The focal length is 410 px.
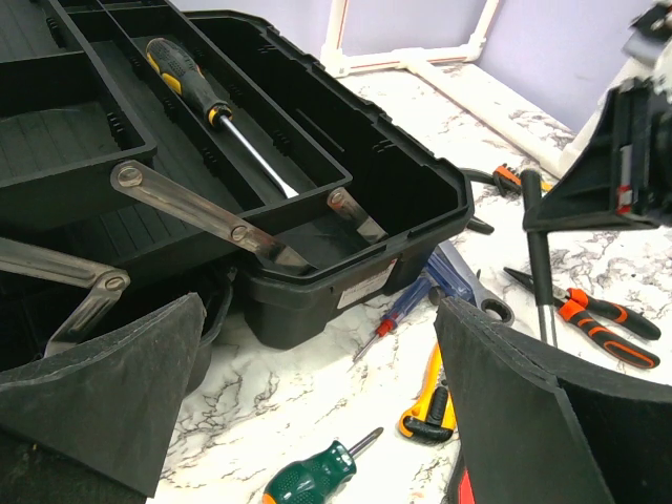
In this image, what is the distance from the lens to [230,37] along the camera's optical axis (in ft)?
1.729

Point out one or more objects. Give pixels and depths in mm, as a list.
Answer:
- green screwdriver [315, 478]: 248 mm

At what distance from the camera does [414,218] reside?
0.390m

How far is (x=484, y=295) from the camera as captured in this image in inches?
14.98

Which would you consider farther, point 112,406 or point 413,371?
point 413,371

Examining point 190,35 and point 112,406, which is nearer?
point 112,406

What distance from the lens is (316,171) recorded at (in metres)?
0.272

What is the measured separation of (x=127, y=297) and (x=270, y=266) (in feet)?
0.265

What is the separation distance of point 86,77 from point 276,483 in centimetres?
24.4

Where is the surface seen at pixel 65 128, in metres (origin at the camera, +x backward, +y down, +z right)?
(-0.195, -0.062, -0.131)

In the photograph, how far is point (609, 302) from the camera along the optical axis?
421mm

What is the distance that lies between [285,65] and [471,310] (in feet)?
1.436

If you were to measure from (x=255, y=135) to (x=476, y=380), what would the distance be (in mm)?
251

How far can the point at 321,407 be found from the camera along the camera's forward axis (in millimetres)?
308

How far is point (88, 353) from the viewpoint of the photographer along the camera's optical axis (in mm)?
92

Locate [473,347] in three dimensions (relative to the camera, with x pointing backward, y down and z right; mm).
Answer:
(-109, 24, 36)

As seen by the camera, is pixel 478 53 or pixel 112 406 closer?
pixel 112 406

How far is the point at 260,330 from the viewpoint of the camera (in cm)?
31.6
